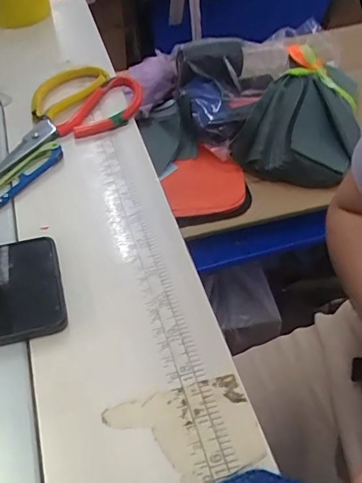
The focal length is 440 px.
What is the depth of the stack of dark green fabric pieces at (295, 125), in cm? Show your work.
Endpoints: (314, 75), (250, 173)
Actual span ~ 19.6 cm
Span in pixels = sqrt((314 - 250)**2 + (173 - 75)**2) = 117 px
Distance = focal length * actual span / span in pixels = 440 * 19.6 / 117 = 73.7 cm
